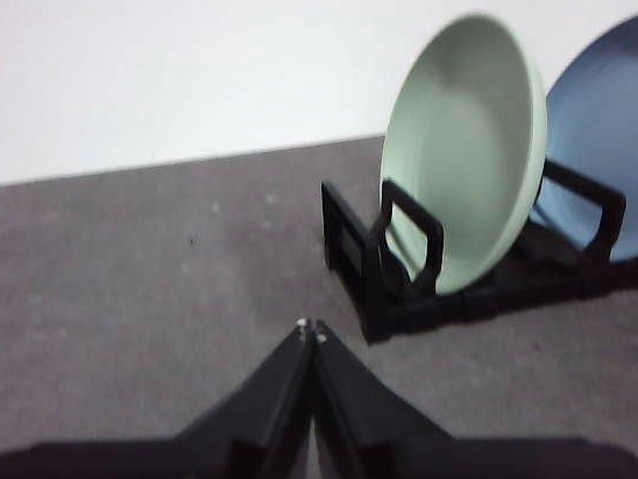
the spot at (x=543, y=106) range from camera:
11.9 inches
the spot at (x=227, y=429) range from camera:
3.2 inches
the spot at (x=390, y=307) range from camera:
14.4 inches
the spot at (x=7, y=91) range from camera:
26.9 inches
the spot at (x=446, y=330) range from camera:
14.8 inches
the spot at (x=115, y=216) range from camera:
23.6 inches
